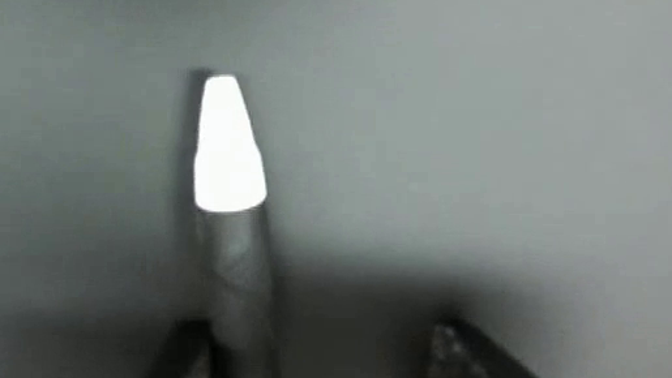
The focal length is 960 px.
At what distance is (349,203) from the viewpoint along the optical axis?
16.0 cm

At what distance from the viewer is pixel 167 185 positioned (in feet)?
0.495

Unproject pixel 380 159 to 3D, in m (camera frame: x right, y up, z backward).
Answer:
(0.007, 0.005, -0.159)

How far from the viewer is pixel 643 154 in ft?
0.557

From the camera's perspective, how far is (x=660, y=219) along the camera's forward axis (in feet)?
0.572

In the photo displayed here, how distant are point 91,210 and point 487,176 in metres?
0.065

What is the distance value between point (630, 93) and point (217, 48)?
0.067 meters

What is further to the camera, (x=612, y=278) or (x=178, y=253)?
(x=612, y=278)

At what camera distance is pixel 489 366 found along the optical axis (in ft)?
0.498

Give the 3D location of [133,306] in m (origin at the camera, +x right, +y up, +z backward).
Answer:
(-0.033, -0.020, -0.156)

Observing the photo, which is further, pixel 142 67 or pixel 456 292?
pixel 456 292

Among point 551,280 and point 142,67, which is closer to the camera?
point 142,67

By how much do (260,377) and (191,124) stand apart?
45 millimetres

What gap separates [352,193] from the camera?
0.523 feet

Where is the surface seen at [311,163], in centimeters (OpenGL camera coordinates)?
(-0.4, 0.4, -15.6)

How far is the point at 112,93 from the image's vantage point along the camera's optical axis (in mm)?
145

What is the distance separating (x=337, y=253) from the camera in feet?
0.532

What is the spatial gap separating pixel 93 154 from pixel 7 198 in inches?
0.61

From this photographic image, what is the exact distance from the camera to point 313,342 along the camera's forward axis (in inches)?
6.55

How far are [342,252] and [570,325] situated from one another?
4.4 centimetres
